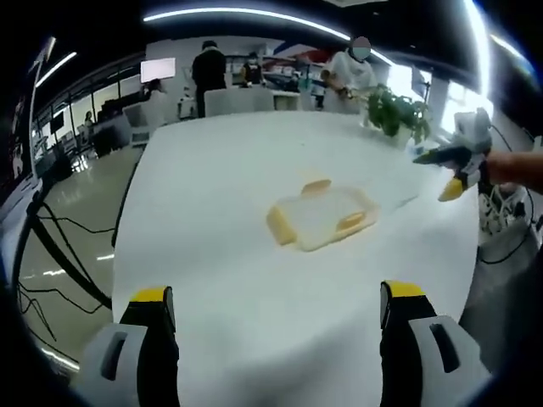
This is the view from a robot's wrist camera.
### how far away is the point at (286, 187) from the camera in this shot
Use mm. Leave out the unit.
350

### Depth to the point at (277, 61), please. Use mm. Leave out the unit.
3878

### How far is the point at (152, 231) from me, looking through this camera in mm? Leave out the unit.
238

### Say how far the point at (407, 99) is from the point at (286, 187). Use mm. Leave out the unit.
822

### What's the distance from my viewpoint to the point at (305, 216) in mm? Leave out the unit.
278

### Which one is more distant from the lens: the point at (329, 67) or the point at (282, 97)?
point at (282, 97)

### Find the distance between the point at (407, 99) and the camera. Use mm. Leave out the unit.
597

